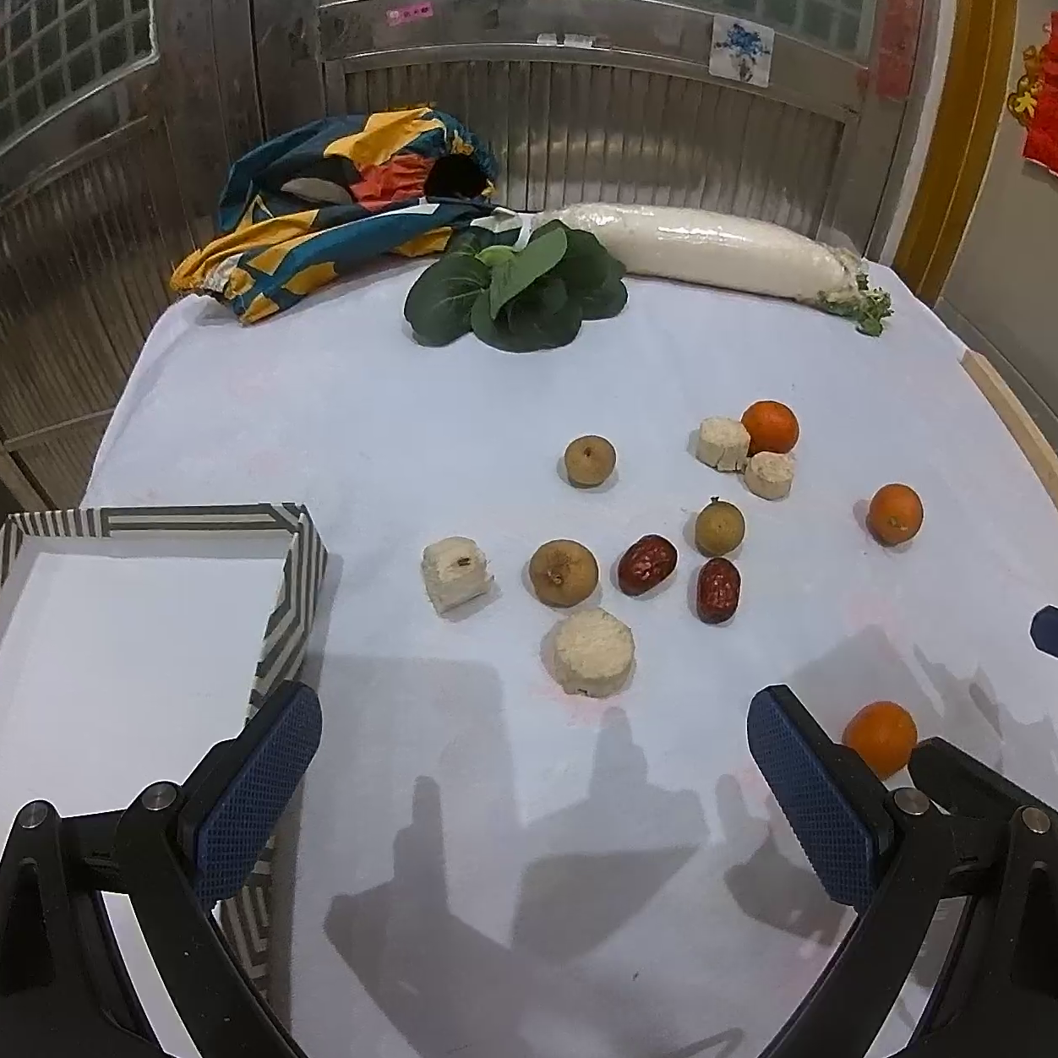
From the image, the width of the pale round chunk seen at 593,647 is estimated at 1.2 inches.
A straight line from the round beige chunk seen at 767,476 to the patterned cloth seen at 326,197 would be 19.2 inches long.
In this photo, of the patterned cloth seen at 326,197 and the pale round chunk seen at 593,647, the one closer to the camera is the pale round chunk.
